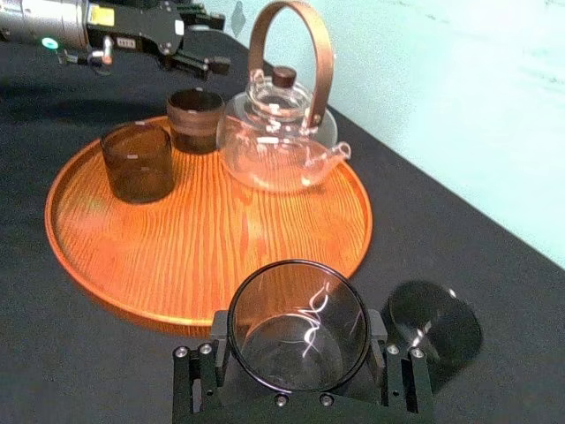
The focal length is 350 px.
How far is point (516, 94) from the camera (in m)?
0.376
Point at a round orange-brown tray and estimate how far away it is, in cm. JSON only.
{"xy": [207, 238], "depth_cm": 33.7}
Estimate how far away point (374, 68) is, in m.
0.526
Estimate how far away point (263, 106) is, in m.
0.362
